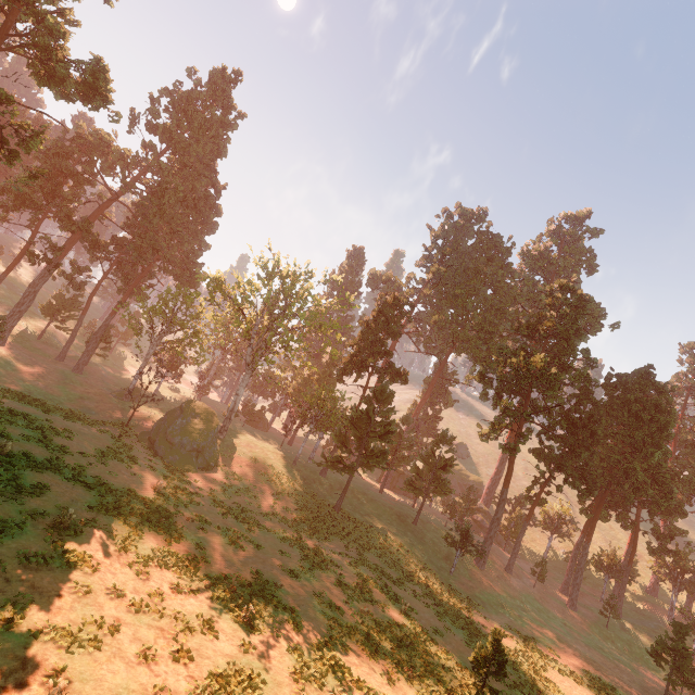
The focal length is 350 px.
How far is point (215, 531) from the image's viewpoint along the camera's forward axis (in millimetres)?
21984

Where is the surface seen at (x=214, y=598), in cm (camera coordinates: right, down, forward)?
(-607, 1147, 1585)

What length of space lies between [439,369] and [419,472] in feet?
74.8

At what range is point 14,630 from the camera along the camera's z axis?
32.8 ft

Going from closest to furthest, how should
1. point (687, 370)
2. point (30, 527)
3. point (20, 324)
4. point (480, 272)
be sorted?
point (30, 527)
point (20, 324)
point (480, 272)
point (687, 370)

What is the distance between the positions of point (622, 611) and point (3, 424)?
68011mm

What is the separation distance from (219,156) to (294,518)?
43989 mm

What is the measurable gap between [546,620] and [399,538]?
52.6 ft

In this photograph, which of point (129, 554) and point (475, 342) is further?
point (475, 342)

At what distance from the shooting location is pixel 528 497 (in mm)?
44219

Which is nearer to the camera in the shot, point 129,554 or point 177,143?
point 129,554

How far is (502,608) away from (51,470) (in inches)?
1459

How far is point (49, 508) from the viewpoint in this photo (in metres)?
15.8

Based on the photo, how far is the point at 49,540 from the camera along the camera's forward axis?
45.3 ft

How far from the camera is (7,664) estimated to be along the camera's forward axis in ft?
29.7

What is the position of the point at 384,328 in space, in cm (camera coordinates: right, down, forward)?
(449, -228, 4162)

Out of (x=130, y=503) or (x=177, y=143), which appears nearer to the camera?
(x=130, y=503)

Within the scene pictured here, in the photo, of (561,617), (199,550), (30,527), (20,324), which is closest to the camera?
(30,527)

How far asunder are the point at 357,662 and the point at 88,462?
1918 cm

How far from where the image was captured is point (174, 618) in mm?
13492

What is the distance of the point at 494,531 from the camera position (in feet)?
127

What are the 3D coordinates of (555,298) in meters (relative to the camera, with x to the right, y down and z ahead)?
(27.77, -6.60, 46.41)

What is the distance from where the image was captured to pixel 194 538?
1994 centimetres
